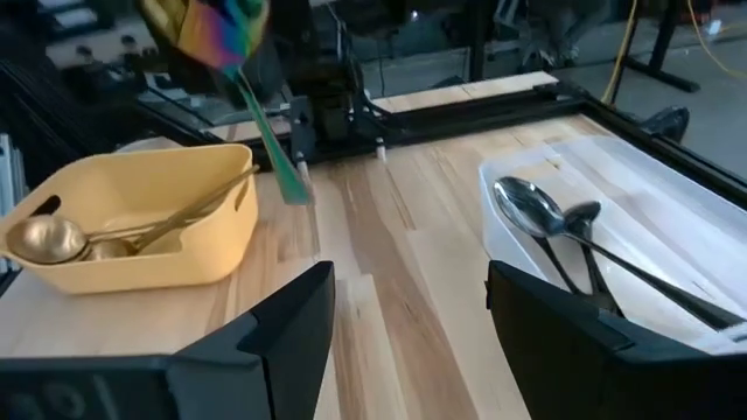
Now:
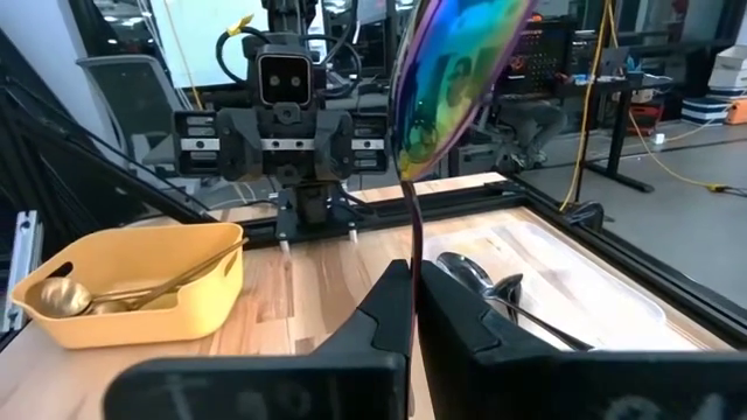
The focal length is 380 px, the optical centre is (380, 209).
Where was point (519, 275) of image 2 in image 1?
[595, 205]
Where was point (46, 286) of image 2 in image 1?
[29, 227]
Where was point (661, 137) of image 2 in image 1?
[716, 25]
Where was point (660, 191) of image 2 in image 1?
[707, 91]
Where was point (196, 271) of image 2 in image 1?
[204, 203]
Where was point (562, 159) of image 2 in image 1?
[596, 55]
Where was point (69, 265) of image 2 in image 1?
[55, 199]
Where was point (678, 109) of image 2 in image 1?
out of view
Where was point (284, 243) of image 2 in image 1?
[301, 164]
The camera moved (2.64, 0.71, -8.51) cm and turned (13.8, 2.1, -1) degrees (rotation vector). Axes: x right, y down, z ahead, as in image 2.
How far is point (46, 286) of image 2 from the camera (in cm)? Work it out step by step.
Same point in image 1: (29, 227)
Lens distortion: small
Without the rotation = (29, 227) rotated by (-13.8, -2.1, 1) degrees = (-14, 317)
Shift in x = -14 − 46 = -60 px
Pixels from centre = -14 − 380 = -394 px
Depth = (focal length × move right − pixels from centre × move ahead) / shift = (380 × 2.64 − (-394) × (-8.51)) / (-60) = (1003.2 − 3352.94) / (-60) = -2349.74 / (-60) = 39.2 cm
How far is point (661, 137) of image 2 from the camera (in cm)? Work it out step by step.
Same point in image 1: (716, 25)
Lens distortion: small
Without the rotation = (716, 25) rotated by (-13.8, -2.1, 1) degrees = (670, 137)
Shift in x = 670 − 661 = 9 px, too small to triangulate
Estimated depth ≈ 368.3 cm
